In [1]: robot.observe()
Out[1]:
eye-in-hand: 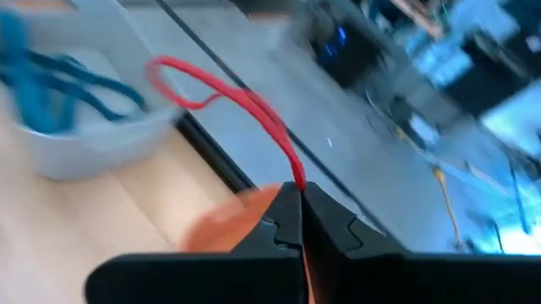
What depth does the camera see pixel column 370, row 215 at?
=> 1.83 m.
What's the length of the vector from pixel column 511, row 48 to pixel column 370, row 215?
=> 2.05 m.
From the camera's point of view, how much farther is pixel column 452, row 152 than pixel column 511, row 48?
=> 0.64 m.
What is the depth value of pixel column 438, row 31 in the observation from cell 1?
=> 2.48 m.
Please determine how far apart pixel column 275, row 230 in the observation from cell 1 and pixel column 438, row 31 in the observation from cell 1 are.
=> 3.07 m.
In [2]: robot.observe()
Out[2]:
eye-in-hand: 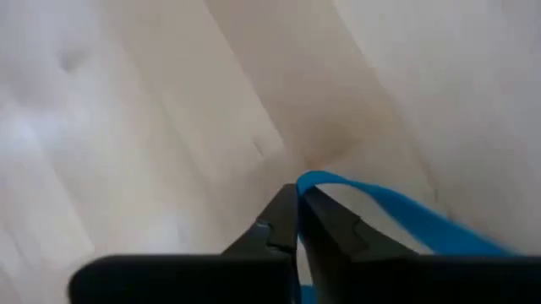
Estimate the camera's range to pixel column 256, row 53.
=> 0.13 m.
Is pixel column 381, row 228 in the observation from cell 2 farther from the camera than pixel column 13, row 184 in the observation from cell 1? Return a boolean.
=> False
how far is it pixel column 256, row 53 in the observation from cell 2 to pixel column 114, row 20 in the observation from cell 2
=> 0.09 m.
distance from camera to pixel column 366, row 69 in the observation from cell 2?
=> 0.11 m.
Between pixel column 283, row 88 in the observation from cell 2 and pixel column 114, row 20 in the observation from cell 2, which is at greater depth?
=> Pixel column 114, row 20 in the observation from cell 2.
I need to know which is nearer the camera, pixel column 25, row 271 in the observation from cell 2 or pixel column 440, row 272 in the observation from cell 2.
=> Pixel column 440, row 272 in the observation from cell 2.
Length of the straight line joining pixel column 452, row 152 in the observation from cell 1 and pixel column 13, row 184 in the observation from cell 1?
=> 3.59 m.
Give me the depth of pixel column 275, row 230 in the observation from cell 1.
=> 0.07 m.
